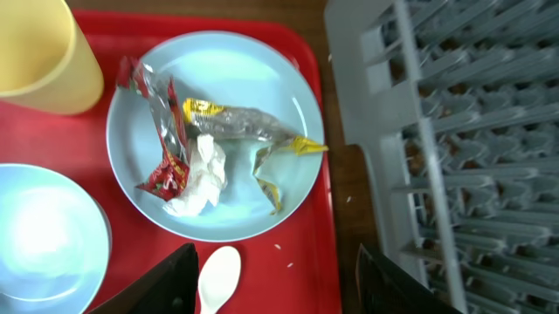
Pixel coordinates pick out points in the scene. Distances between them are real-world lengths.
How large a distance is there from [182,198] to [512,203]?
1.203 ft

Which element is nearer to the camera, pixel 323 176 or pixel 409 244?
pixel 409 244

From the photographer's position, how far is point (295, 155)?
0.901 feet

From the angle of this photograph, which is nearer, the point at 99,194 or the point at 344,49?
the point at 99,194

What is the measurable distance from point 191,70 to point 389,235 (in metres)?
0.233

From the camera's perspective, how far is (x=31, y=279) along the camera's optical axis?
21.1 cm

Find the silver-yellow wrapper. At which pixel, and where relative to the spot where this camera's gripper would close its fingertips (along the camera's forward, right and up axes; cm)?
(249,126), offset (12.7, -2.3, 5.8)

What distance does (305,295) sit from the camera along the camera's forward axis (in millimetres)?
267

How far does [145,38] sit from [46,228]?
0.585ft

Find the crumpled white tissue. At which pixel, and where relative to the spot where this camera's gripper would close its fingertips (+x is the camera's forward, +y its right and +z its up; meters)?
(203, 174), offset (0.122, -0.058, 0.021)

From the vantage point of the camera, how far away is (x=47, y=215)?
0.215 metres

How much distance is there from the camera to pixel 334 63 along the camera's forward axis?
0.304m

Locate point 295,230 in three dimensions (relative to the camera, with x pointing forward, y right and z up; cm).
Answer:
(27.2, 1.5, -7.0)

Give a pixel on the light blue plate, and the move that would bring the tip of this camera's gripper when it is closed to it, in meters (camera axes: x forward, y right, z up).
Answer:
(288, 96), offset (0.182, 0.009, 0.094)

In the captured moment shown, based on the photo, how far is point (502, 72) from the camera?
0.975ft

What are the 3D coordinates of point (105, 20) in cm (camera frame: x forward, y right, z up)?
(24.1, -15.0, 11.8)

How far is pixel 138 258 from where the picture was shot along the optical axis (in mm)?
236

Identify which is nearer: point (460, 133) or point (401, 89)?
point (401, 89)

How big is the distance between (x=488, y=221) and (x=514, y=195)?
0.080 metres

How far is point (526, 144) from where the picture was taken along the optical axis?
1.102 ft

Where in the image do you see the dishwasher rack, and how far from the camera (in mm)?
[454, 157], 317 mm
